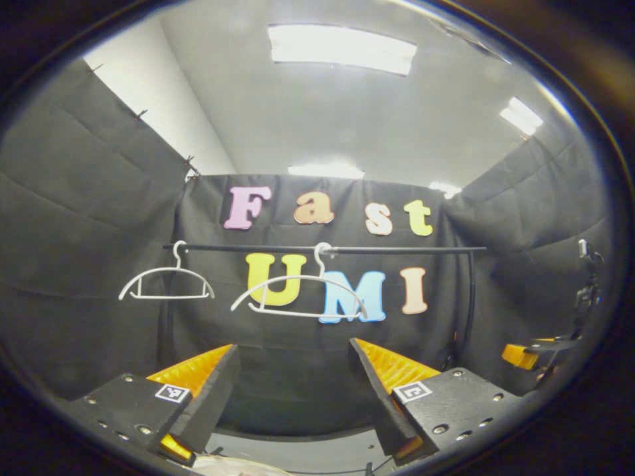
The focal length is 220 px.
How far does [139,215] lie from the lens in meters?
0.832

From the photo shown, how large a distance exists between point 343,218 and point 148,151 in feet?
4.374

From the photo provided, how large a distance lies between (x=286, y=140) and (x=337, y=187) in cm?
171.5

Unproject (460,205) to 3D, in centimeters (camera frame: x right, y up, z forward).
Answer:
(98.4, 25.5, 119.2)

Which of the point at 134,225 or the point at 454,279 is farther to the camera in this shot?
the point at 454,279

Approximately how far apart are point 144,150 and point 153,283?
924 mm

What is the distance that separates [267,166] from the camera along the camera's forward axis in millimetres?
3164

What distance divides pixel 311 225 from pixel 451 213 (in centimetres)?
98.9

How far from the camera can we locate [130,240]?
2.481ft

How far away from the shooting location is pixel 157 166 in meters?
0.982

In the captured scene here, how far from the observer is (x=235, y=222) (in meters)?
1.178

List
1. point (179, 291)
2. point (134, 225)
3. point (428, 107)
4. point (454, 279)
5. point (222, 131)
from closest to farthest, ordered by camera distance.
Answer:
point (134, 225) < point (179, 291) < point (454, 279) < point (428, 107) < point (222, 131)

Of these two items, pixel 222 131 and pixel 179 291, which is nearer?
pixel 179 291

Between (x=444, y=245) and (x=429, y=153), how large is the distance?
78.34 inches

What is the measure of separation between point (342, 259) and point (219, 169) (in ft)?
7.906

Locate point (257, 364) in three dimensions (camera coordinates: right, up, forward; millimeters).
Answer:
(-273, -706, 829)

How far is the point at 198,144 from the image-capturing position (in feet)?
6.328

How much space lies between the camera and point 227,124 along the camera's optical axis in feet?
7.124

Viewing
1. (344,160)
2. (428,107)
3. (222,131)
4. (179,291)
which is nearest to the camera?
(179,291)

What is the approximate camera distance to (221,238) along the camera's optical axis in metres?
1.133

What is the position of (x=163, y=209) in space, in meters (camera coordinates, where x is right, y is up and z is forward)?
(-0.926, 0.204, 1.027)

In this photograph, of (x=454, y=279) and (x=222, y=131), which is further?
(x=222, y=131)

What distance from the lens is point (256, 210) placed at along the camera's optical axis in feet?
4.015
